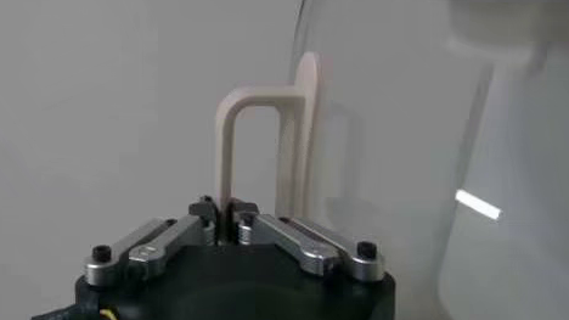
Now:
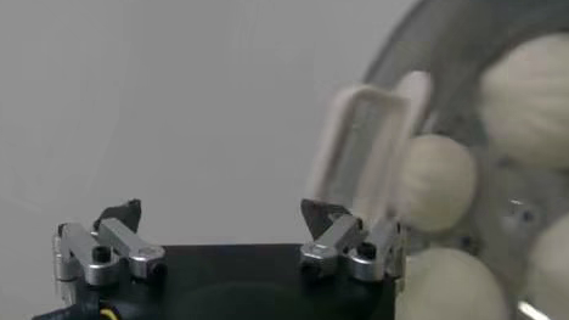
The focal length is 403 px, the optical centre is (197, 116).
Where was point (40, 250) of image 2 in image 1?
[106, 64]
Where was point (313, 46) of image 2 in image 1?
out of view
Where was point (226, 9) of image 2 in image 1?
out of view
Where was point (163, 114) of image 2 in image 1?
out of view
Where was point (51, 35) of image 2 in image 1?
out of view
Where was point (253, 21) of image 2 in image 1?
out of view
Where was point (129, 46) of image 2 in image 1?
out of view
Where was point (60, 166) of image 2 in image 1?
out of view
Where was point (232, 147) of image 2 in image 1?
out of view
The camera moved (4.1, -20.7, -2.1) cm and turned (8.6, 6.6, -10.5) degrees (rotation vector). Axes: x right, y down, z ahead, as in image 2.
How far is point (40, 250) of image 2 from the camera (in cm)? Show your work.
Match in image 1: (106, 64)
Lens distortion: small
With the camera's turn undone = (106, 64) rotated by (-8.6, -6.6, 10.5) degrees = (63, 103)
Shift in y = 103 − 250 = -147 px
Pixels from centre = 103 − 116 = -13 px
Depth = (focal length × move down − pixels from centre × move ahead) / shift = (403 × (-20.7) − (-13) × (-2.1)) / (-147) = (-8342.1 − 27.3) / (-147) = -8369.4 / (-147) = 56.9 cm
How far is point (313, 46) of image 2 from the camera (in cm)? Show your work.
Match in image 1: out of view, so can't triangulate
Depth ≈ 53.3 cm
